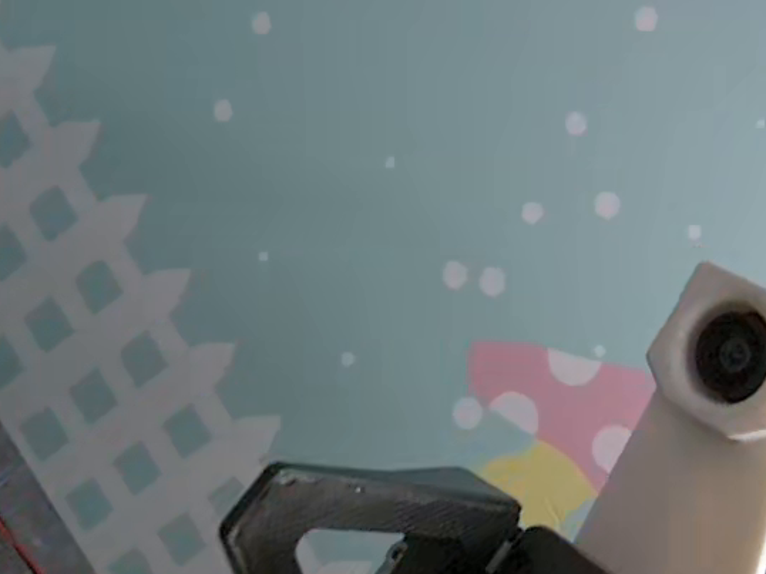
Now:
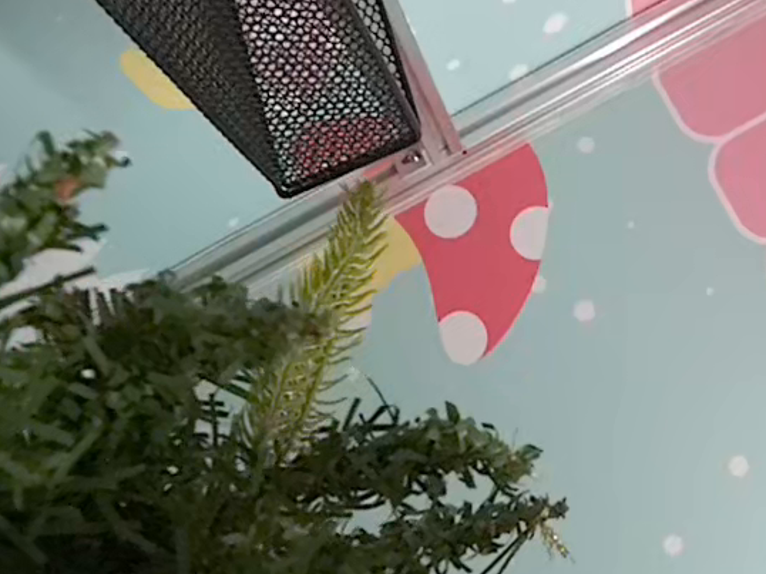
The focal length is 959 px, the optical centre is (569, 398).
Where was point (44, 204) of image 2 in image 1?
moved
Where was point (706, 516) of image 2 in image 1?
[609, 89]
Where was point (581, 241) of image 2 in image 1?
out of view
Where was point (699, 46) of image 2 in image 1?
out of view
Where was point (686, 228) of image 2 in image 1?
out of view
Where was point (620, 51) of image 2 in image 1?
out of view
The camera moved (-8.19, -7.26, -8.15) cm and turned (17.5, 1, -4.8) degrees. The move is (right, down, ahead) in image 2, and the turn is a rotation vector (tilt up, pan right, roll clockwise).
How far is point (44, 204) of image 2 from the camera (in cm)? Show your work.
Match in image 1: it moved, so can't triangulate
Estimated depth ≈ 12.2 cm
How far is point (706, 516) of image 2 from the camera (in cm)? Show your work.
Match in image 1: (609, 89)
Lens distortion: small, but non-square pixels can throw off triangulation
Estimated depth ≈ 72.4 cm
